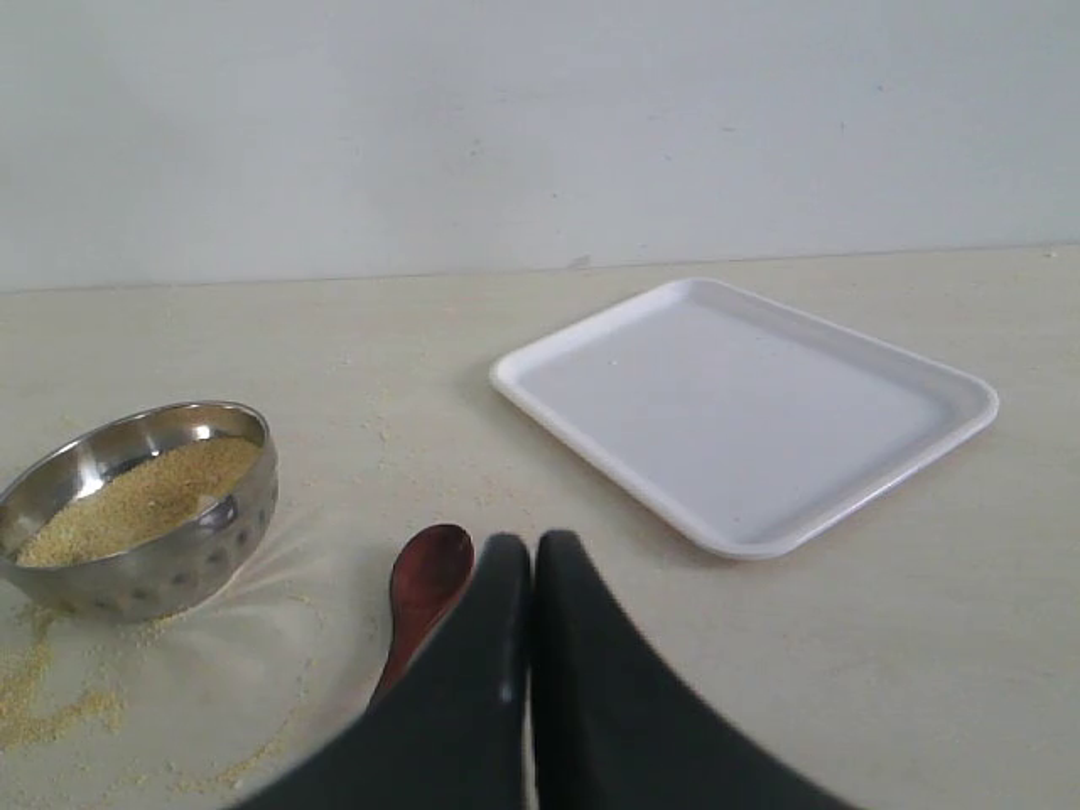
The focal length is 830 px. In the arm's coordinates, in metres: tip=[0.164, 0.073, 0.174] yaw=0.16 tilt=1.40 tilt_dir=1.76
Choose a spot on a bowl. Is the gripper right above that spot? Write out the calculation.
Bowl: pixel (171, 572)
Where the gripper would land: below the picture
Gap right in the picture ≈ -0.195 m
Gap up in the picture ≈ 0.196 m
Picture right, in the arm's axes = (cos(yaw), sin(yaw)) = (cos(0.16), sin(0.16)) = (0.987, 0.159)
Picture up, in the arm's axes = (-sin(yaw), cos(yaw)) = (-0.159, 0.987)
Move = gap right × picture right + gap up × picture up = -0.195 × (0.987, 0.159) + 0.196 × (-0.159, 0.987) = (-0.224, 0.162) m
Goal = tip + move = (0.164, 0.073) + (-0.224, 0.162) = (-0.060, 0.235) m
Length of the move = √((-0.224)² + 0.162²) = 0.276 m
Lined up (within 0.02 m)? 0.276 ≥ 0.02, so no
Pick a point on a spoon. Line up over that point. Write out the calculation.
Spoon: pixel (432, 566)
Where the gripper would land: below the picture
Gap right in the picture ≈ -0.084 m
Gap up in the picture ≈ 0.213 m
Picture right, in the arm's axes = (cos(yaw), sin(yaw)) = (cos(0.16), sin(0.16)) = (0.987, 0.159)
Picture up, in the arm's axes = (-sin(yaw), cos(yaw)) = (-0.159, 0.987)
Move = gap right × picture right + gap up × picture up = -0.084 × (0.987, 0.159) + 0.213 × (-0.159, 0.987) = (-0.117, 0.197) m
Goal = tip + move = (0.164, 0.073) + (-0.117, 0.197) = (0.047, 0.270) m
Length of the move = √((-0.117)² + 0.197²) = 0.229 m
Lined up already (within 0.02 m)? 0.229 ≥ 0.02, so no
